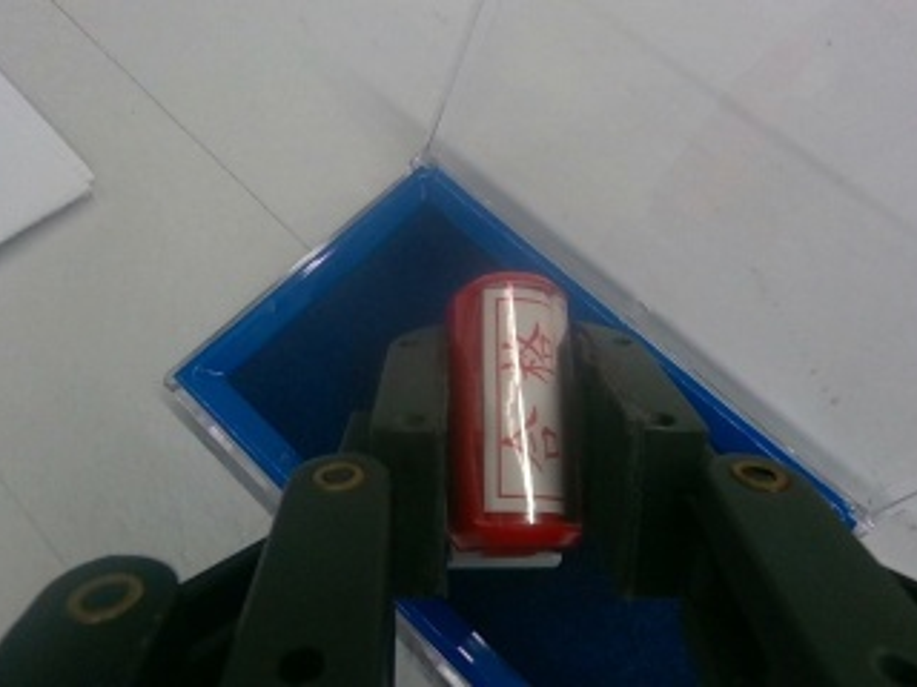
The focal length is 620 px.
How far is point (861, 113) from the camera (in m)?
0.200
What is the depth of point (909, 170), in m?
0.192
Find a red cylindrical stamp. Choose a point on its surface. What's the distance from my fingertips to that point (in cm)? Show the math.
Where the fingertips would meet: pixel (503, 390), depth ≈ 11.2 cm
Red cylindrical stamp: pixel (508, 322), depth ≈ 9.9 cm
Forward = object depth - fingertip depth = 9.9 - 11.2 = -1.3 cm
Right of the fingertips ≈ 0.0 cm
Down from the fingertips ≈ -1.2 cm
Straight-line distance = √(forward² + right² + down²) = √((-1.3)² + 0.0² + (-1.2)²) = 1.8 cm
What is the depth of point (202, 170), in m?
0.176
